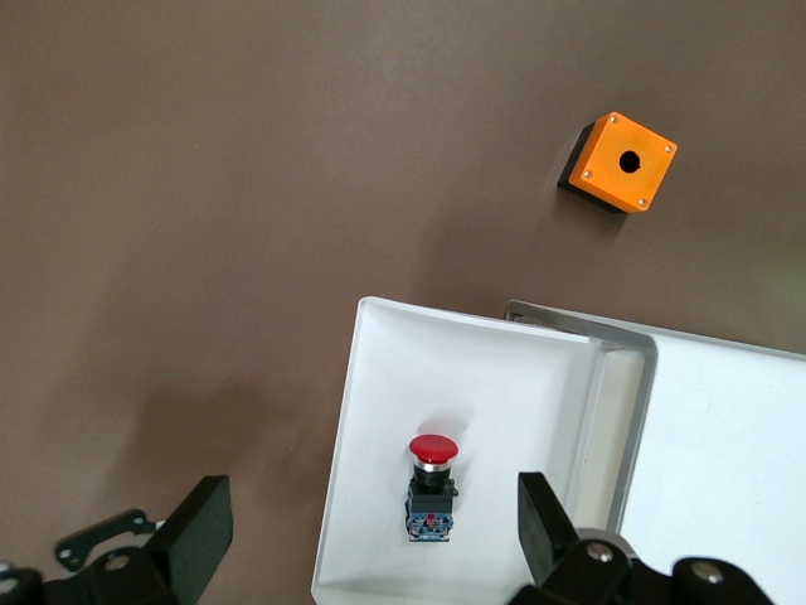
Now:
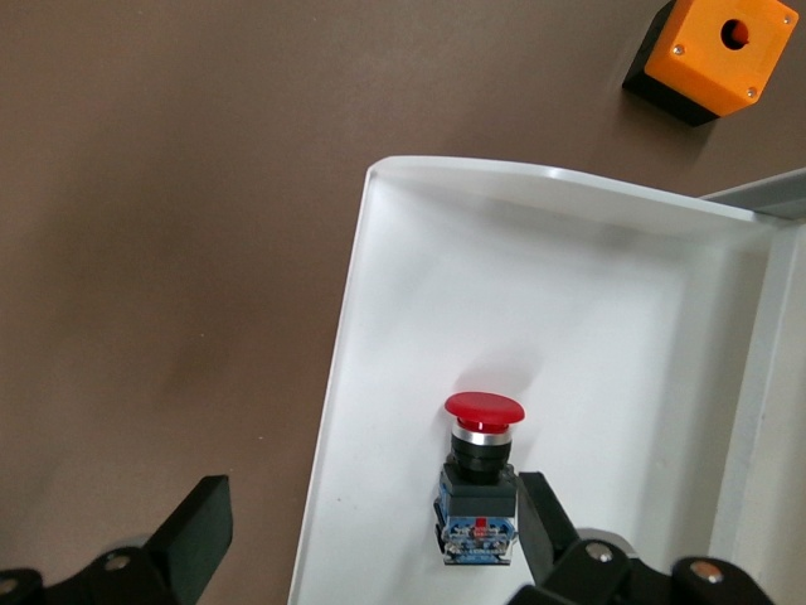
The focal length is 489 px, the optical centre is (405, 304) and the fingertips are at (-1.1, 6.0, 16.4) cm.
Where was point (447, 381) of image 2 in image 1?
[413, 426]
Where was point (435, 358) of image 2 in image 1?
[405, 414]
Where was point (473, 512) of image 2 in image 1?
[426, 511]
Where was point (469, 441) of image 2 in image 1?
[423, 469]
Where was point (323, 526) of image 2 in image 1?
[336, 517]
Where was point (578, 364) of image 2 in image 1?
[497, 416]
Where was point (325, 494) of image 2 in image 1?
[337, 498]
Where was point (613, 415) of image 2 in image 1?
[521, 447]
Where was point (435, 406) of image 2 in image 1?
[405, 443]
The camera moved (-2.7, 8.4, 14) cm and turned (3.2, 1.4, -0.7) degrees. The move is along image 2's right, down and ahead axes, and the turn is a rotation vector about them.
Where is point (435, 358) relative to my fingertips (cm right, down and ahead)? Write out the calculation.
Same point in image 1: (405, 414)
Lens distortion: small
Without the rotation = (405, 414) rotated by (-3.2, -1.4, 0.7) degrees = (391, 443)
Parallax in y = 443 - 358 = 85 px
Pixels from centre = 443 - 304 = 139 px
Depth = (focal length × move down - pixels from centre × move ahead) / parallax = (489 × 8.4 - 139 × 14) / 85 = (4107.6 - 1946) / 85 = 2161.6 / 85 = 25.4 cm
Right of the camera = (x - centre x) × depth / focal length = (435 - 405) × 25.4 / 489 = 1.6 cm
Down from the camera = (y - centre y) × depth / focal length = (358 - 304) × 25.4 / 489 = 2.8 cm
From the fingertips = (right, down, depth) - fingertips = (1.6, 2.8, 25.4) - (-1.1, 6.0, 16.4) = (2.7, -3.2, 9.0) cm
Would the fingertips close on that exact spot? no
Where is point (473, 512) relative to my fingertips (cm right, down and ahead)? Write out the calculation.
Same point in image 1: (426, 511)
Lens distortion: small
Without the rotation = (426, 511) rotated by (-3.2, -1.4, 0.7) degrees = (412, 544)
Parallax in x = 412 - 473 = -61 px
Pixels from centre = 412 - 405 = 7 px
Depth = (focal length × move right - pixels from centre × move ahead) / parallax = (489 × (-2.7) - 7 × 14) / (-61) = (-1320.3 - 98) / (-61) = -1418.3 / (-61) = 23.3 cm
Right of the camera = (x - centre x) × depth / focal length = (473 - 405) × 23.3 / 489 = 3.2 cm
Down from the camera = (y - centre y) × depth / focal length = (512 - 304) × 23.3 / 489 = 9.9 cm
From the fingertips = (right, down, depth) - fingertips = (3.2, 9.9, 23.3) - (-1.1, 6.0, 16.4) = (4.3, 3.9, 6.9) cm
Would the fingertips close on that exact spot? no
